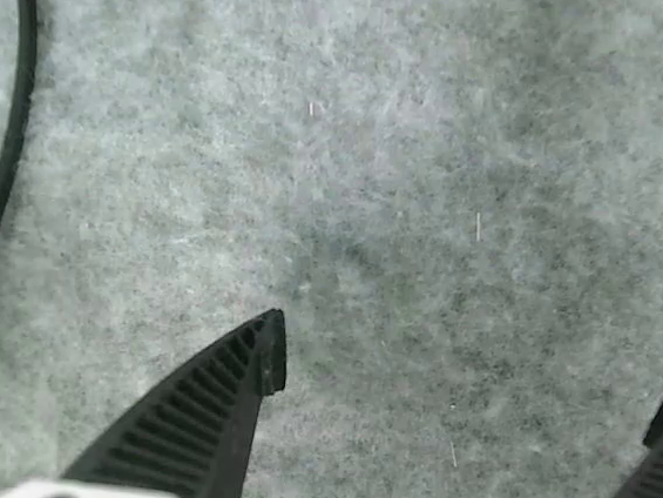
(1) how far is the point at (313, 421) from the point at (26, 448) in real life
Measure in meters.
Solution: 0.07 m.
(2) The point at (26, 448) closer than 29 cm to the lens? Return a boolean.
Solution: True
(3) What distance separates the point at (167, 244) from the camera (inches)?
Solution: 5 in.
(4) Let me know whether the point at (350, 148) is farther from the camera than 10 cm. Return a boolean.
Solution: True
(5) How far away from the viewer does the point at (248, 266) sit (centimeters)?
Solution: 13 cm.
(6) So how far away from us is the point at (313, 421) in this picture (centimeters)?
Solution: 14 cm.
